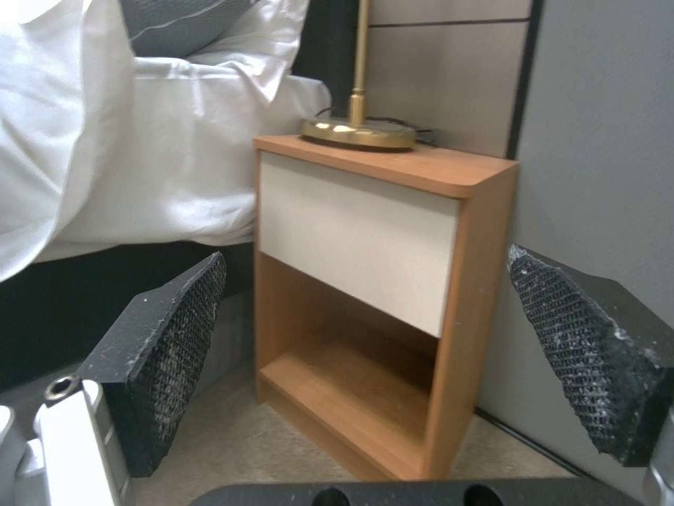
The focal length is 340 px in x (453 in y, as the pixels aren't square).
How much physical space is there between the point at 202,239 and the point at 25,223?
0.242 meters

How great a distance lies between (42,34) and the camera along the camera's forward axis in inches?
13.88

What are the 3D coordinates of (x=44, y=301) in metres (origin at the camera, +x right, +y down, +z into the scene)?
(-0.401, 0.051, 0.461)

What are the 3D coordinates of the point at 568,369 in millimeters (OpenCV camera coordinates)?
(66, 25, 95)

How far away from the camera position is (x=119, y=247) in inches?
20.67

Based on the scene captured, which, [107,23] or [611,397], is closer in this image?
[611,397]

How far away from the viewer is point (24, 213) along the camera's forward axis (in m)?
0.357

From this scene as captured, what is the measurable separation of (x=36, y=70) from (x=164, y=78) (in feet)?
0.467

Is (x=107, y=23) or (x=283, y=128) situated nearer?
(x=107, y=23)

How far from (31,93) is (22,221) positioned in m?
0.101

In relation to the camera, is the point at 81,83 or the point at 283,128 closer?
the point at 81,83

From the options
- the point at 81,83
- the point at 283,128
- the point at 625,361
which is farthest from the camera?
the point at 283,128

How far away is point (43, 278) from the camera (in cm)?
45.3

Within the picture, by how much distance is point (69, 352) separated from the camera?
50.0cm

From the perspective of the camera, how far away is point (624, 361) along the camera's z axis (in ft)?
0.255

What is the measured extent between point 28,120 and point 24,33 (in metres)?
0.065

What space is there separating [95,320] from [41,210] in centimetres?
19.8

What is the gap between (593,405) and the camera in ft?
0.285

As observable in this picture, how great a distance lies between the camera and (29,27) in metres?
0.346

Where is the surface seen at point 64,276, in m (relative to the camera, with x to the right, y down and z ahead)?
(-0.385, 0.027, 0.475)

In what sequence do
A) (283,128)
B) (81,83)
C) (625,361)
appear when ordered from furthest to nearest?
(283,128) > (81,83) > (625,361)

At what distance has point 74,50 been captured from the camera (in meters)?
0.369

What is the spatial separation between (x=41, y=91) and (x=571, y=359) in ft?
1.587
